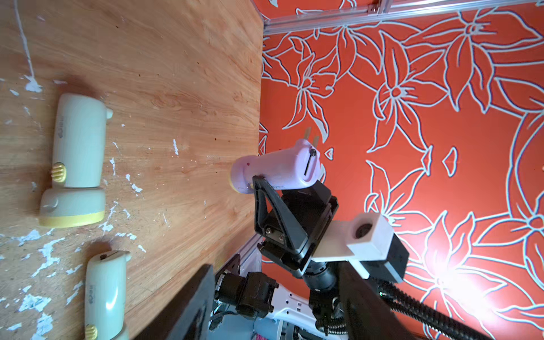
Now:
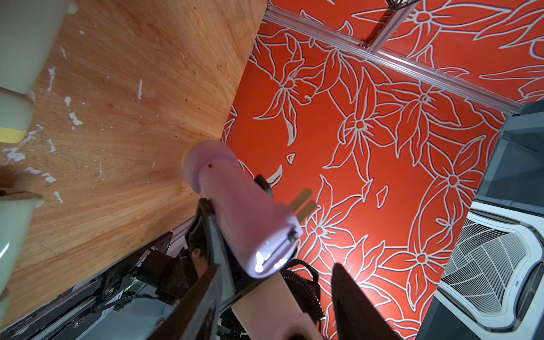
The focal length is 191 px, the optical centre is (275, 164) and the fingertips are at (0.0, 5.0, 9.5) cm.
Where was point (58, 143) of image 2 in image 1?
[130, 210]
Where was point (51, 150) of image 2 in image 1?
[127, 215]
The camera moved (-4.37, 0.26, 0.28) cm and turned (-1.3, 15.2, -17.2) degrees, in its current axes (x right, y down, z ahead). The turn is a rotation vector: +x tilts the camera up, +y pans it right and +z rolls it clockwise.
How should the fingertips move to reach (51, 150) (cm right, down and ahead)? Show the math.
Match in image 1: (127, 215)
Lens distortion: small
Without the rotation = (127, 215) rotated by (1.3, -15.2, 17.2) degrees = (11, 156)
Disparity in x = 11 - 51 = -40 px
Pixels from centre = 11 - 275 = -264 px
Depth = (focal length · move right - pixels from centre · move ahead) / disparity = (191 · (-4.37) - (-264) · 0.28) / (-40) = (-834.67 - (-73.92)) / (-40) = -760.75 / (-40) = 19.0 cm
Right of the camera = (x - centre x) · depth / focal length = (51 - 275) · 19.0 / 191 = -22.3 cm
Down from the camera = (y - centre y) · depth / focal length = (150 - 164) · 19.0 / 191 = -1.4 cm
Offset = (right, down, depth) - fingertips = (-22.3, -1.4, 19.0) - (0.0, 5.0, 9.5) = (-22.3, -6.4, 9.5) cm
Would the fingertips close on that exact spot? no
